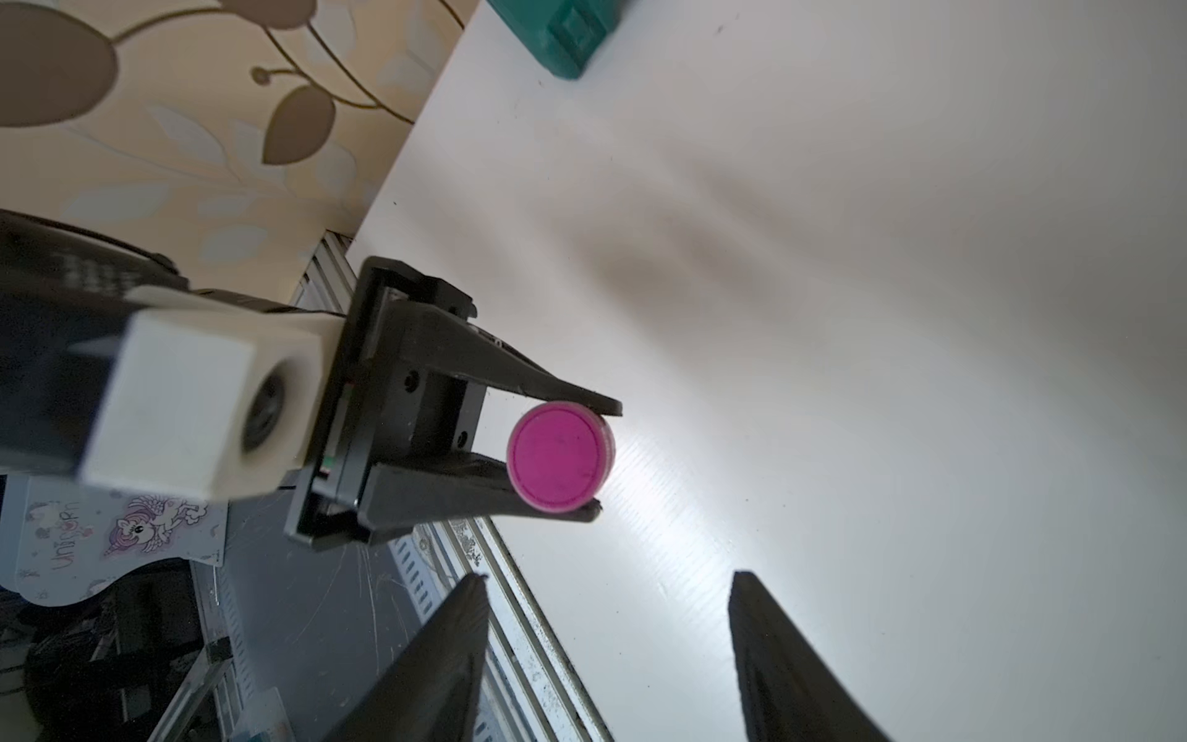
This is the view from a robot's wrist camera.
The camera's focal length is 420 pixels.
- Suppose the round magenta lid gets carried past the wallpaper to its far side. Would it go left or right across the image?
- left
- If you kept only the pixel columns with index above width / 2, would the wallpaper still be visible?
- no
- Would a stick that only spans the distance from the camera to the round magenta lid be long enough to touch the wallpaper from the camera?
- no
